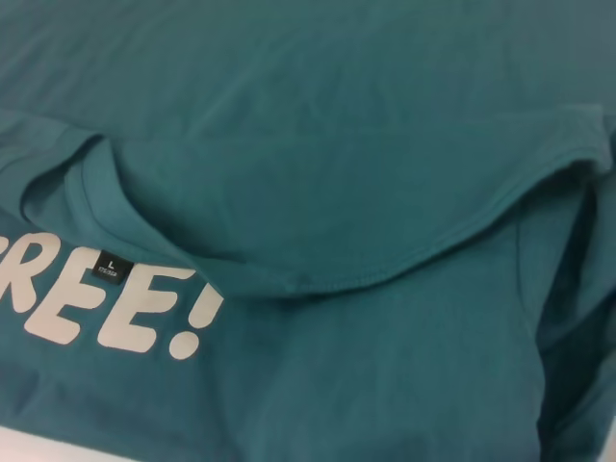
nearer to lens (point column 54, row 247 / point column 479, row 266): point column 479, row 266
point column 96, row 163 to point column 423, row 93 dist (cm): 19.3
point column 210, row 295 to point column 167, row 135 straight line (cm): 12.3
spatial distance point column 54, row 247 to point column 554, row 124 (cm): 26.3
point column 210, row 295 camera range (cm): 27.3
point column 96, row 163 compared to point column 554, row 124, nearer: point column 554, row 124
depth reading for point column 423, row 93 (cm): 32.4
